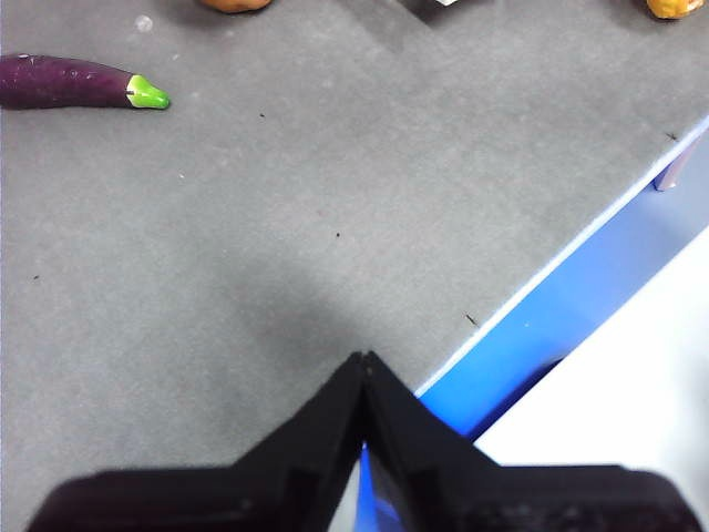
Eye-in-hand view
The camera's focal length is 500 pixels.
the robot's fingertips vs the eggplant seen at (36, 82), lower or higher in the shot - lower
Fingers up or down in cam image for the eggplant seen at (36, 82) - up
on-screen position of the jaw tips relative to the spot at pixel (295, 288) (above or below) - below
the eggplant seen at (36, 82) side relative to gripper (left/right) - left
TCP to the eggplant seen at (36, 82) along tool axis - 33.9 cm
